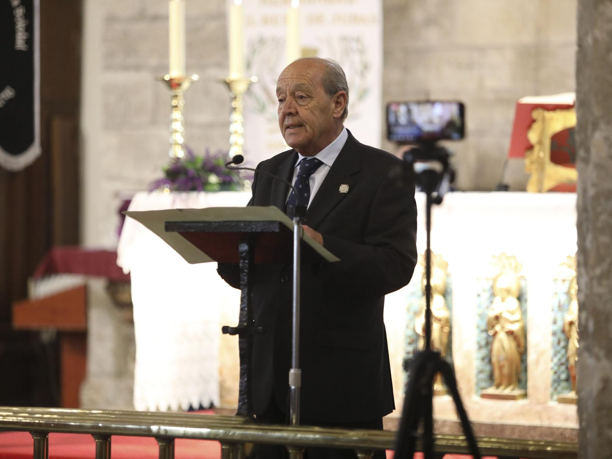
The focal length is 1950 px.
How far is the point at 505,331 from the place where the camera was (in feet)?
24.7

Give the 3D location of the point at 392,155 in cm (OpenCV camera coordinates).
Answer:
(23, -19, 507)

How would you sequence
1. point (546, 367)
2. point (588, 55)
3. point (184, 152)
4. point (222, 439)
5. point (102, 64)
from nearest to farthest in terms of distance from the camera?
point (588, 55), point (222, 439), point (546, 367), point (184, 152), point (102, 64)

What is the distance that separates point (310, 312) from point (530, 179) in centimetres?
346

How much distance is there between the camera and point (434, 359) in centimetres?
366

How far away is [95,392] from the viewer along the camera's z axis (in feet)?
36.3

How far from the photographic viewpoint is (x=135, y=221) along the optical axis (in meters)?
8.13

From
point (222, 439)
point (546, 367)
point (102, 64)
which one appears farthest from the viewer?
point (102, 64)

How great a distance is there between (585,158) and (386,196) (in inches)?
48.3

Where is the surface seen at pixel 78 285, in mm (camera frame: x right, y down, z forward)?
(-1341, 330, 11490)

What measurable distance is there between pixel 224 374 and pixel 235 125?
1.05m

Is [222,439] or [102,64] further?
[102,64]

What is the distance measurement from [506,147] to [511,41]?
1.87 feet

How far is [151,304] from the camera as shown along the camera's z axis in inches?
320

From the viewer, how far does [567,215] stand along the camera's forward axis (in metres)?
7.49

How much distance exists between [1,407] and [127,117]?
629cm

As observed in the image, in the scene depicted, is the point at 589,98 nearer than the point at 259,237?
Yes

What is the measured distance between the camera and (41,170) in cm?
1295

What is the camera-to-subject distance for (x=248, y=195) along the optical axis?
8045 mm

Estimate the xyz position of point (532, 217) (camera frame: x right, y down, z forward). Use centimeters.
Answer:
(88, -5, 758)

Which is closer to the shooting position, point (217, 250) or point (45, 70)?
point (217, 250)

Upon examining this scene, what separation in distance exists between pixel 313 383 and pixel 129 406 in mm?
6343

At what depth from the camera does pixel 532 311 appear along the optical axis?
7581mm
